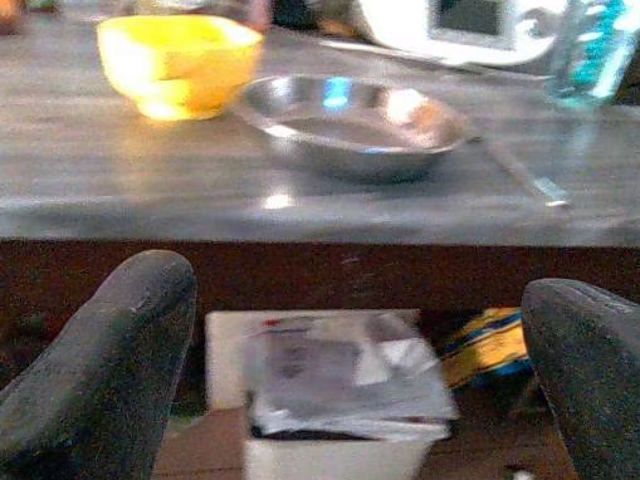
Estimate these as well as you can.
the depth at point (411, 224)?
0.300 metres.
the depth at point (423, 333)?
1.004 metres.
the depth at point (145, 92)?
0.335 metres.
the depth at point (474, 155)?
0.398 metres.
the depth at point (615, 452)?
0.071 metres.
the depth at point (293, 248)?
0.284 metres.
